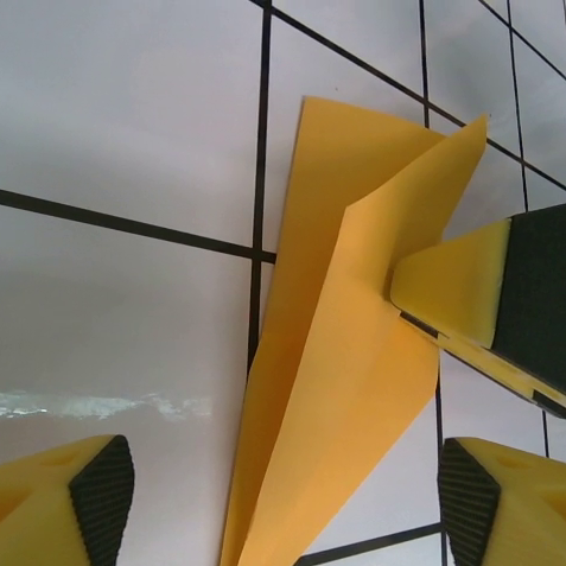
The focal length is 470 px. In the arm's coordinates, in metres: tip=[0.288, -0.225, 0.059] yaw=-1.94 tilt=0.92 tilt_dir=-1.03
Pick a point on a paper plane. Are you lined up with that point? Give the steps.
Paper plane: pixel (341, 392)
Going straight down, the gripper lands at: (172, 438)
Offset right in the image ≈ 0.058 m
Offset up in the image ≈ 0.014 m
Image right, in the arm's axes = (cos(yaw), sin(yaw)) = (cos(-1.94), sin(-1.94)) = (-0.361, -0.933)
Image up, in the arm's axes = (-sin(yaw), cos(yaw)) = (0.933, -0.361)
Move = offset right * image right + offset up * image up = 0.058 * (-0.361, -0.933) + 0.014 * (0.933, -0.361) = (-0.008, -0.059) m
Target = tip + move = (0.288, -0.225) + (-0.008, -0.059) = (0.280, -0.284) m
Distance to move = sqrt((-0.008)^2 + (-0.059)^2) = 0.060 m
Lined up (within 0.02 m)? 0.060 >= 0.02, so no
